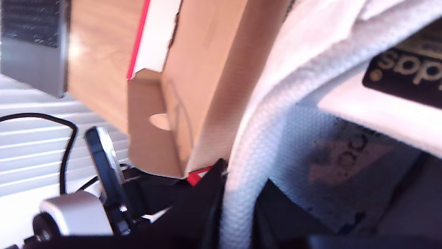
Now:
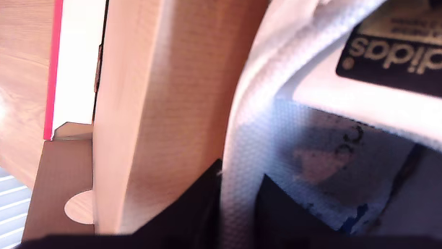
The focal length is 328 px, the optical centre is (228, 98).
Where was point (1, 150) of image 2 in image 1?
[73, 81]
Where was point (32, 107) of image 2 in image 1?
[107, 48]
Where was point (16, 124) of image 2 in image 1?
[91, 62]
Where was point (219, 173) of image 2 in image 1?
on the gripper
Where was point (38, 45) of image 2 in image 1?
[120, 1]
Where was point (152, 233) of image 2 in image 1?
on the gripper
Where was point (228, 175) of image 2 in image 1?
moved
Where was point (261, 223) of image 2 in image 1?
on the gripper
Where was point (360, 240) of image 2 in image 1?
on the gripper
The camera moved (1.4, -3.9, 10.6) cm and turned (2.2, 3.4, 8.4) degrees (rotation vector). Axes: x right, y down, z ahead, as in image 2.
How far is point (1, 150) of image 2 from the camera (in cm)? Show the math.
Match in image 1: (73, 81)
Lens distortion: small
Corrected for the turn = (73, 81) rotated by (-2.2, -3.4, -8.4) degrees = (49, 118)
Disparity in x = 49 - 1 = 48 px
Pixels from centre = 49 - 228 = -179 px
Depth = (focal length × move right - pixels from centre × move ahead) / disparity = (328 × 1.4 - (-179) × 10.6) / 48 = (459.2 - (-1897.4)) / 48 = 2356.6 / 48 = 49.1 cm
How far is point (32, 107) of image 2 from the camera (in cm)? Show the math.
Match in image 1: (107, 48)
Lens distortion: small
Corrected for the turn = (107, 48) rotated by (-2.2, -3.4, -8.4) degrees = (80, 80)
Disparity in x = 80 - 32 = 48 px
Pixels from centre = 80 - 228 = -148 px
Depth = (focal length × move right - pixels from centre × move ahead) / disparity = (328 × 1.4 - (-148) × 10.6) / 48 = (459.2 - (-1568.8)) / 48 = 2028 / 48 = 42.2 cm
